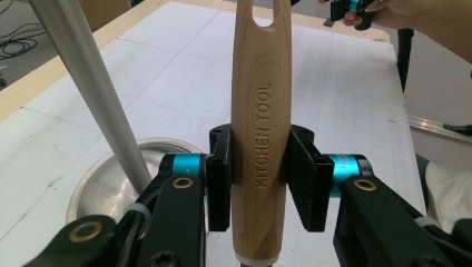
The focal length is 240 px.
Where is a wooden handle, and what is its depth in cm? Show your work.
Pixel: (261, 97)
Opposite edges: (232, 132), (288, 132)
Size in the image = 288 - 232 = 56 px
Physical size ≈ 2.1 cm
Distance from the camera = focal length * physical size / size in the image = 240 * 2.1 / 56 = 9.0 cm
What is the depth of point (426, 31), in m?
0.355
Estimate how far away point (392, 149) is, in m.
0.303
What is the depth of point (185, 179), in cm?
7.0
